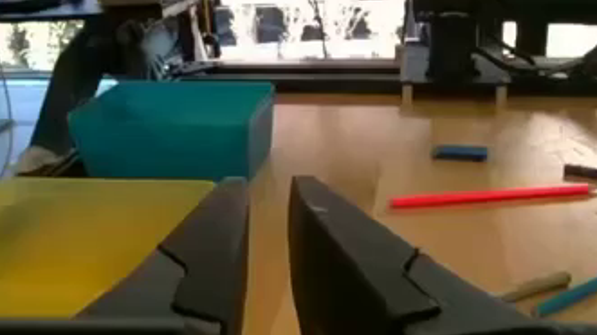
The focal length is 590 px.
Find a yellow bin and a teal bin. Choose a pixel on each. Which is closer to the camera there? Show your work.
Yellow bin: pixel (38, 244), depth ≈ 45.3 cm
Teal bin: pixel (163, 130), depth ≈ 55.8 cm
Compare the depths: 45.3 < 55.8
Answer: yellow bin
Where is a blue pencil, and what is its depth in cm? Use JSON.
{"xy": [570, 296], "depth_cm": 36.3}
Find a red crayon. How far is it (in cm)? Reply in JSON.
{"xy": [579, 188], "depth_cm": 48.5}
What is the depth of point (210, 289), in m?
0.07
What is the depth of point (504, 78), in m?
0.71
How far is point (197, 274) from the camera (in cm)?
6.8
